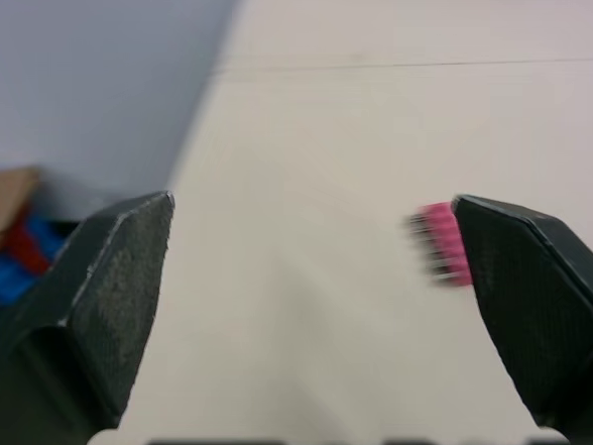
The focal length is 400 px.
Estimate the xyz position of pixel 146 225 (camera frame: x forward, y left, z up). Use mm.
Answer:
(82, 31, -1)

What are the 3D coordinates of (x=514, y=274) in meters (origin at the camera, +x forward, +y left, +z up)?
(0.073, -0.041, -0.010)

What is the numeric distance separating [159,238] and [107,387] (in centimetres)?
3.6

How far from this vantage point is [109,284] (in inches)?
2.49

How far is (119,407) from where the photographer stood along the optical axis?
0.066 meters

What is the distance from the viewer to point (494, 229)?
8.0cm

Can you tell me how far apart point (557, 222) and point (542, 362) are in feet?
0.083

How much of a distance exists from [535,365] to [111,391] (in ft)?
0.238

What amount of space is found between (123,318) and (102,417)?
1.6 cm

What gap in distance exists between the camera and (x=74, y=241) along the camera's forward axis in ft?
0.211

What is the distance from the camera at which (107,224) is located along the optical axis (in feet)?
0.223

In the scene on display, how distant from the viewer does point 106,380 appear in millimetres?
62

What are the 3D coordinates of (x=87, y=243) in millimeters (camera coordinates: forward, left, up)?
(64, 34, -3)

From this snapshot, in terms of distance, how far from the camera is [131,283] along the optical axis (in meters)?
0.072

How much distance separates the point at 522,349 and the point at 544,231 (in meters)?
0.022

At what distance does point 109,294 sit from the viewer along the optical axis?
63 mm

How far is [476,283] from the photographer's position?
89 millimetres
